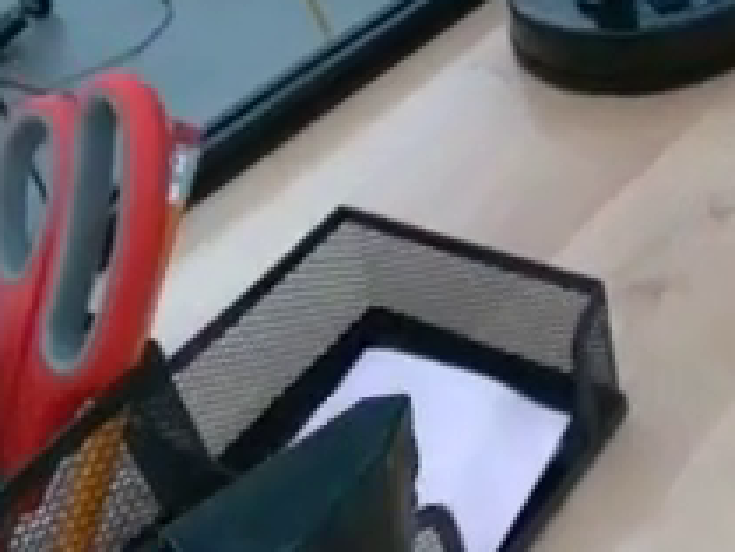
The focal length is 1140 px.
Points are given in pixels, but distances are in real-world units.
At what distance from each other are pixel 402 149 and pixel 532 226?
0.290ft

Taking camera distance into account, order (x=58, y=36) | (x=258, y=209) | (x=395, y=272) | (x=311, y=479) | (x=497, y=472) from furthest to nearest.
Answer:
(x=58, y=36), (x=258, y=209), (x=395, y=272), (x=497, y=472), (x=311, y=479)

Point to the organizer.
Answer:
[131,501]

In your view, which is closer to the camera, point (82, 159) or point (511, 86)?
point (82, 159)

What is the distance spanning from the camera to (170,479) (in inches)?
11.63

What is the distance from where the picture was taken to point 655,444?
33.7 cm

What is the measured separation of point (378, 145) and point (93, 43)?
2.491 meters

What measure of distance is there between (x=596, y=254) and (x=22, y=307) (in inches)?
8.30

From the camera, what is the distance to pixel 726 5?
1.564 feet

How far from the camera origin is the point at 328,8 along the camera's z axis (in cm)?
273.4

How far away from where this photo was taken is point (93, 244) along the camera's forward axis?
269 mm

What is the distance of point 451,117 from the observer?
51.0cm

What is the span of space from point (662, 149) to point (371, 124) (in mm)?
138

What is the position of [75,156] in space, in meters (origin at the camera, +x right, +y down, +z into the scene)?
(-0.064, -0.027, 0.270)

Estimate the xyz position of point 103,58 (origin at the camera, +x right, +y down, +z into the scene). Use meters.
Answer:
(-0.606, -0.515, 2.792)

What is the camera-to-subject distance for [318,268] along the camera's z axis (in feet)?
1.241

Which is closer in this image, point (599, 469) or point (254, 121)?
point (599, 469)

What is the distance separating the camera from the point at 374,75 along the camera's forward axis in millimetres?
555
